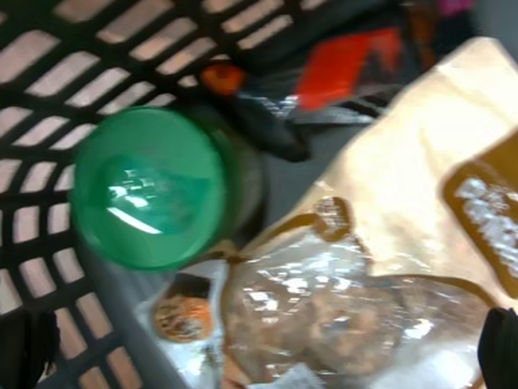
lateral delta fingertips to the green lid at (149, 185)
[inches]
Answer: left 1.7 in
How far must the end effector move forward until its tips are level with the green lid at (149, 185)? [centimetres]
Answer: 8.0 cm
